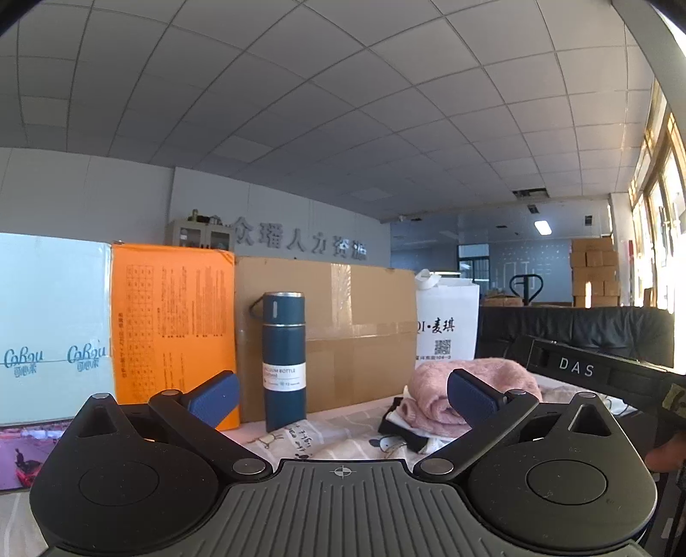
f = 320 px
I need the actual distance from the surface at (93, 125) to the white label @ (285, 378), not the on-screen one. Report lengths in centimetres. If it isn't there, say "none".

342.8

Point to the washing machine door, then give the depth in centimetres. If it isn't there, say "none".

none

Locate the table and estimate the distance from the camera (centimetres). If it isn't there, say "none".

(308, 432), 41.6 cm

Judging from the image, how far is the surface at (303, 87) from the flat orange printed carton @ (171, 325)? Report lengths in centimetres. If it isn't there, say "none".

244.3

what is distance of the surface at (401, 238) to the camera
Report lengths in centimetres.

629.6

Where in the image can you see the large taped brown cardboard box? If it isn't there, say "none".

(343, 330)

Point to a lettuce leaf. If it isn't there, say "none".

none

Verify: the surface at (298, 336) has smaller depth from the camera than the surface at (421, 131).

yes

